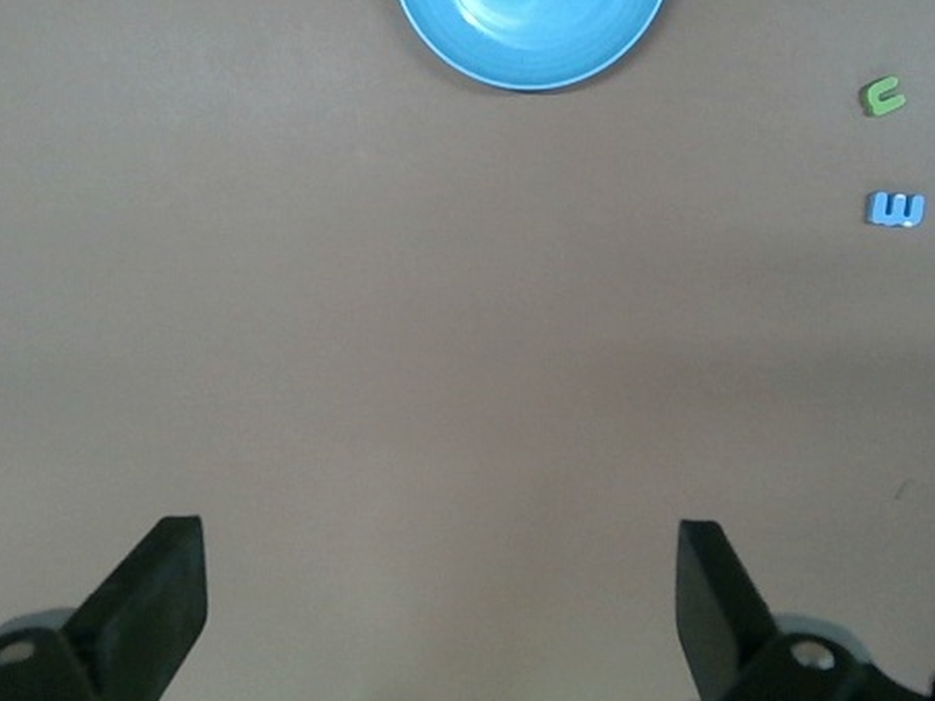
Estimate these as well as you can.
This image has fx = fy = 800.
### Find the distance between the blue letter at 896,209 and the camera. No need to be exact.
0.60 m

